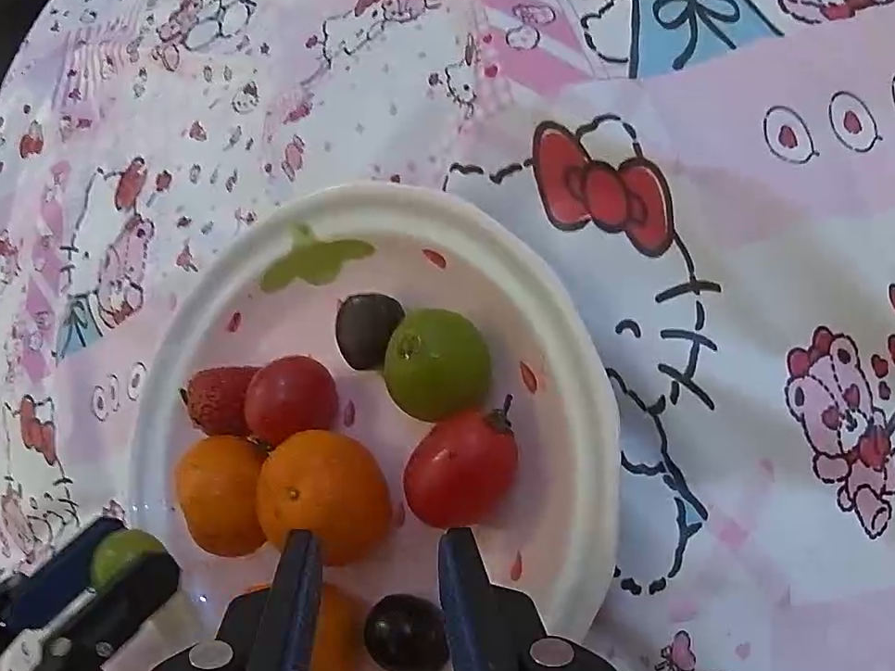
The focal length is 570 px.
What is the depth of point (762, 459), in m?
0.12
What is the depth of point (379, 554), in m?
0.19
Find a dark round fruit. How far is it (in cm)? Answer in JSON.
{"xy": [401, 628], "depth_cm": 16.1}
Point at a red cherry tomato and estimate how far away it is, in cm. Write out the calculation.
Pixel: (463, 465)
Endpoints: (404, 472), (518, 457)
Size in pixels = √((518 − 404)² + (472 − 457)²) = 115 px
True size ≈ 3.2 cm
Distance = focal length × true size ÷ size in pixels = 570 × 3.2 ÷ 115 = 15.9 cm
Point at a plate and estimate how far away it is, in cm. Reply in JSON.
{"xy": [272, 289], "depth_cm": 21.7}
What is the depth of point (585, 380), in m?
0.13
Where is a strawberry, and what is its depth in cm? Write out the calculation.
Pixel: (216, 390)
Endpoints: (218, 434), (220, 367)
Size in pixels = √((220 − 218)² + (434 − 367)²) = 67 px
True size ≈ 2.5 cm
Distance = focal length × true size ÷ size in pixels = 570 × 2.5 ÷ 67 = 21.3 cm
